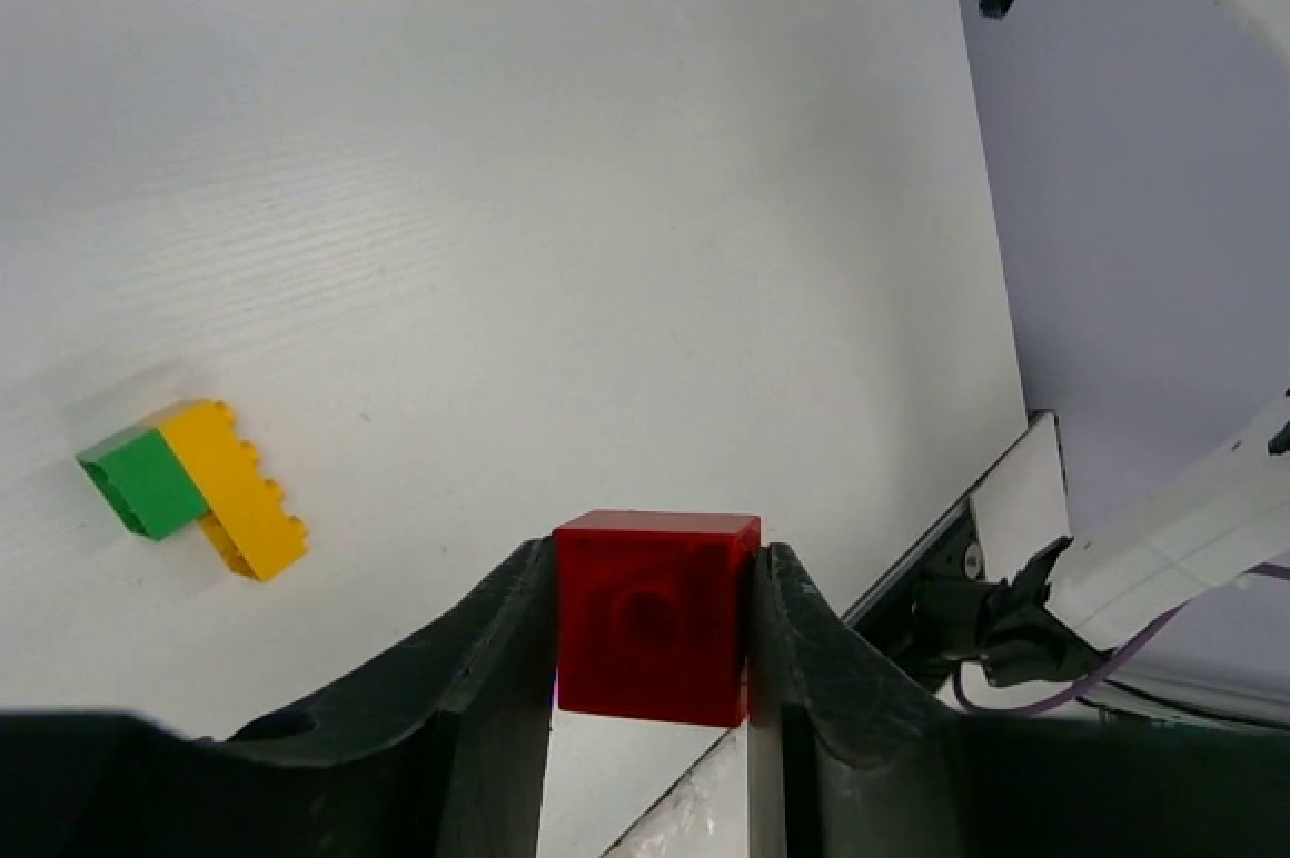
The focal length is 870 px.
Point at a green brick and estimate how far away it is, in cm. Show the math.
Position in the image: (141, 479)
Edge pixels: (113, 439), (174, 529)
Apparent span = sqrt((174 - 113)**2 + (529 - 439)**2) = 109 px
Real span ~ 3.3 cm
Depth = focal length * real span / apparent span = 870 * 3.3 / 109 = 26.3 cm
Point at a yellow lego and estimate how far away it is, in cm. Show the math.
Position in the image: (261, 541)
Edge pixels: (177, 407), (281, 570)
Apparent span = sqrt((281 - 177)**2 + (570 - 407)**2) = 193 px
Real span ~ 6.4 cm
Depth = focal length * real span / apparent span = 870 * 6.4 / 193 = 28.8 cm
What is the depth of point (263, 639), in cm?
32.8
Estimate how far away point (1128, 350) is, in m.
0.772
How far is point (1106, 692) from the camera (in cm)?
85.5
